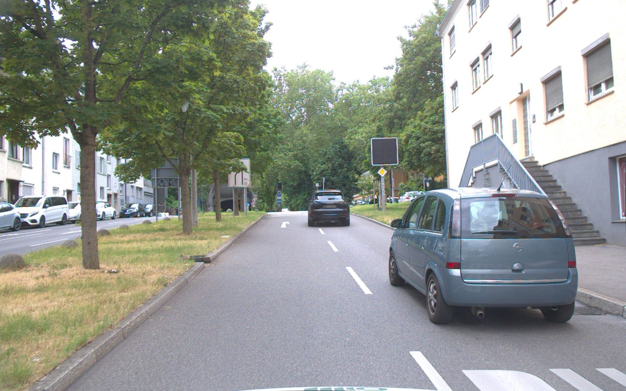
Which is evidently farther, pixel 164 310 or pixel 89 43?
pixel 89 43

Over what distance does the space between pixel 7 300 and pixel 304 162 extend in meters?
64.5

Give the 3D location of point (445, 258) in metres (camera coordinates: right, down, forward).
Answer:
(1.44, 0.71, 5.94)

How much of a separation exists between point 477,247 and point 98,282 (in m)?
5.75

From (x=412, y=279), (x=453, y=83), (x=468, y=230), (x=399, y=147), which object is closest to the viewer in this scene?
(x=468, y=230)

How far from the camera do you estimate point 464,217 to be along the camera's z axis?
5739 mm

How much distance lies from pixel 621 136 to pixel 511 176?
399cm

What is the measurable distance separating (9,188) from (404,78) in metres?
26.7

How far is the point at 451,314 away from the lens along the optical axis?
585 centimetres

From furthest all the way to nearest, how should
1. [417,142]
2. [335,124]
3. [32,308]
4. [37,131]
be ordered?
[335,124] > [417,142] > [37,131] > [32,308]

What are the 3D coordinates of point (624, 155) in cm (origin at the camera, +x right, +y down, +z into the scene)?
(740, -85, 1269)

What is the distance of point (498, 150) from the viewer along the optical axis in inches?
675

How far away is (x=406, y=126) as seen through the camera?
37591 mm

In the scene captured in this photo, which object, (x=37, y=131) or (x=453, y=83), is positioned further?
(x=453, y=83)

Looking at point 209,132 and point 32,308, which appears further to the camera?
point 209,132

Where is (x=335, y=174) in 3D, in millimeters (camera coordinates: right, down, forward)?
(2291, -2301, 69345)

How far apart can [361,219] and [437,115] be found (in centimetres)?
734

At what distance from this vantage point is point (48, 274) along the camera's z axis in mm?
9255

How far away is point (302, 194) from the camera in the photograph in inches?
2929

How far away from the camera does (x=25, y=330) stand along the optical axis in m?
5.29

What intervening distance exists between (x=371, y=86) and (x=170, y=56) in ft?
194

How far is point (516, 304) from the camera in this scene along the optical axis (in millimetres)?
5375

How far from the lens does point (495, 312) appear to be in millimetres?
5428
